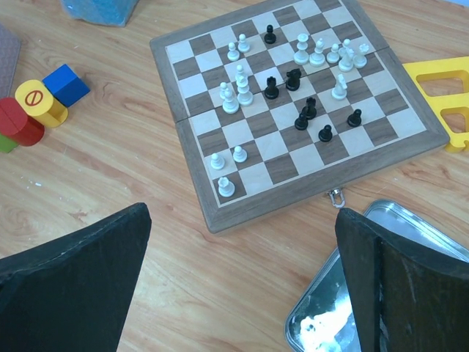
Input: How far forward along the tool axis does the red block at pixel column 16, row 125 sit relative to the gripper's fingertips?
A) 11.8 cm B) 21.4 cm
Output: B
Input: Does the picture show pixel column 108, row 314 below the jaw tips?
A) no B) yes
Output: B
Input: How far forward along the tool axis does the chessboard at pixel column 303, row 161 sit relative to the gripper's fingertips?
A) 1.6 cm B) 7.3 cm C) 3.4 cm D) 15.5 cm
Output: D
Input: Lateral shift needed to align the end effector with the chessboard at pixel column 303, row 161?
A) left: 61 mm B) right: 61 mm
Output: B
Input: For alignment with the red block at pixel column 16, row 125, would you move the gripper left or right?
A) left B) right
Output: A
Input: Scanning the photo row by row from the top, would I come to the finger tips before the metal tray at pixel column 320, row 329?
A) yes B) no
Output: A
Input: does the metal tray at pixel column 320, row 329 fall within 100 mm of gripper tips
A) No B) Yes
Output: A
